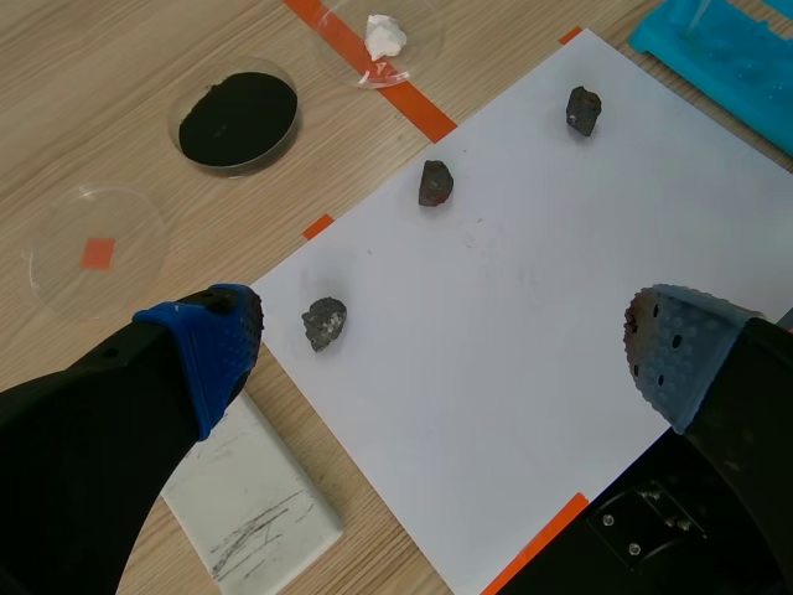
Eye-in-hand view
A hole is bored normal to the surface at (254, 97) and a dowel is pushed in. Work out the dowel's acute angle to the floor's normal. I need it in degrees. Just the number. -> 1
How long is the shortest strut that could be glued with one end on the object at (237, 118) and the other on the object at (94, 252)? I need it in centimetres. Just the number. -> 3.8
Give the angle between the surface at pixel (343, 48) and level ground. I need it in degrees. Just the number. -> 0
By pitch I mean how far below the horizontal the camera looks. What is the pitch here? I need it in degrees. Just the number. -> 70
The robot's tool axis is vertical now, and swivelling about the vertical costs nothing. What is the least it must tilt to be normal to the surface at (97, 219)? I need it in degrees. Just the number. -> 0
